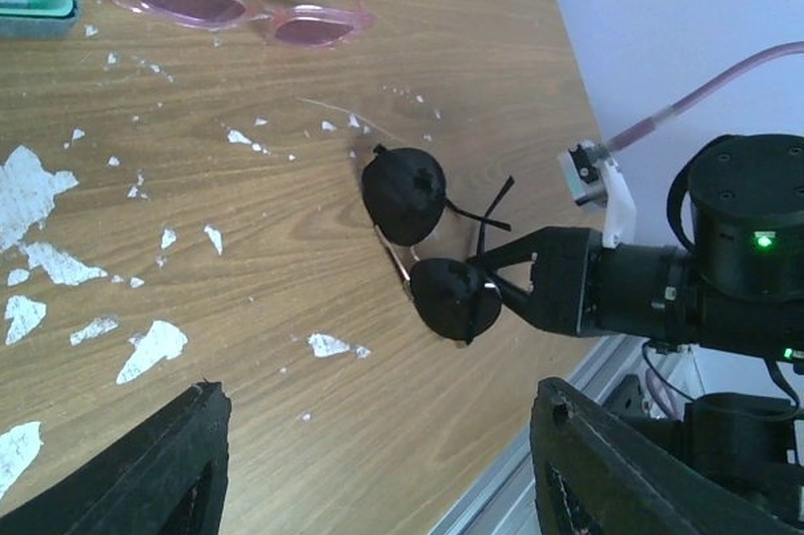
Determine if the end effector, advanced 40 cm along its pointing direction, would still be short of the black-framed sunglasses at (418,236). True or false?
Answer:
false
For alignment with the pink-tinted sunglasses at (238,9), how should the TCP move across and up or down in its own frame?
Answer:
7.1 cm left, 5.7 cm up
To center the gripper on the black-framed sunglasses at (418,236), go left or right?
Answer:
right
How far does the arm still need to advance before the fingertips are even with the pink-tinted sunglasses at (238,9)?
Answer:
21.8 cm
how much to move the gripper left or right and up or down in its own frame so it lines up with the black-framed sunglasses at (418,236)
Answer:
2.7 cm right, 8.2 cm down
